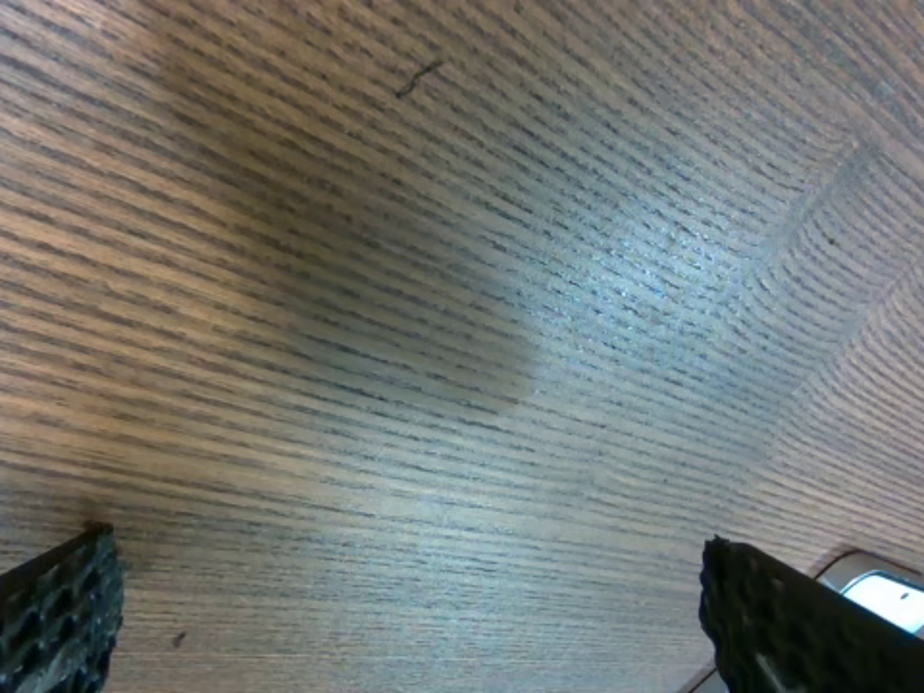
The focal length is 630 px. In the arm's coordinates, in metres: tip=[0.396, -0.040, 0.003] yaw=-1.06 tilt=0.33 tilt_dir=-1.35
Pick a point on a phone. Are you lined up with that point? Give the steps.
Phone: pixel (888, 597)
Spot straight below the gripper: (384, 488)
Offset right in the picture ≈ 0.158 m
Offset up in the picture ≈ -0.088 m
Picture right, in the arm's axes = (cos(yaw), sin(yaw)) = (cos(-1.06), sin(-1.06)) = (0.489, -0.872)
Picture up, in the arm's axes = (-sin(yaw), cos(yaw)) = (0.872, 0.489)
Move = offset right × picture right + offset up × picture up = 0.158 × (0.489, -0.872) + (-0.088) × (0.872, 0.489) = (0.001, -0.181) m
Goal = tip + move = (0.396, -0.040) + (0.001, -0.181) = (0.397, -0.221) m
Length of the move = √(0.001² + (-0.181)²) = 0.181 m
Lined up (within 0.02 m)? 0.181 ≥ 0.02, so no
